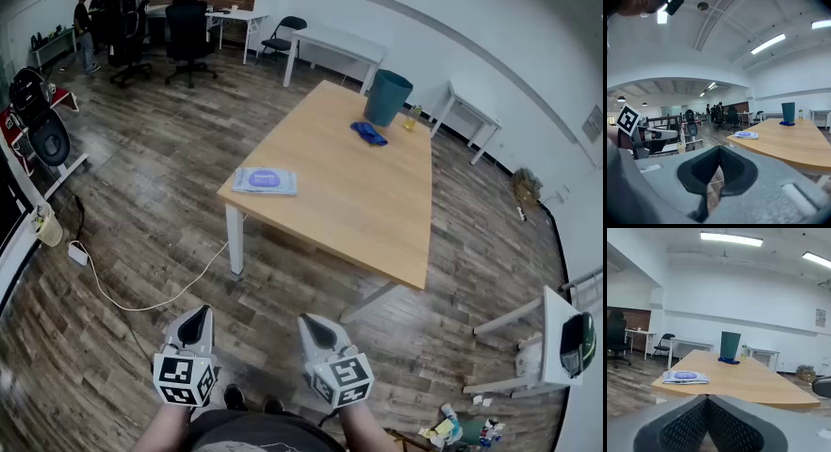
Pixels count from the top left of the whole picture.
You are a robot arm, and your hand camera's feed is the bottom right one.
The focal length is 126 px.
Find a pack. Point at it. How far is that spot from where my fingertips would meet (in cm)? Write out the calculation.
Where the fingertips would meet: pixel (715, 390), depth ≈ 11.0 cm
Pack: pixel (685, 376), depth ≈ 57.8 cm
Ahead = object depth − fingertip depth = 57.8 − 11.0 = 46.8 cm
Right of the fingertips ≈ -10.9 cm
Down from the fingertips ≈ 15.9 cm
Distance = √(ahead² + right² + down²) = √(46.8² + (-10.9)² + 15.9²) = 50.6 cm
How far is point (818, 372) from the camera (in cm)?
337.8
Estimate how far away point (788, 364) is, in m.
3.475
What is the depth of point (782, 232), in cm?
215.1
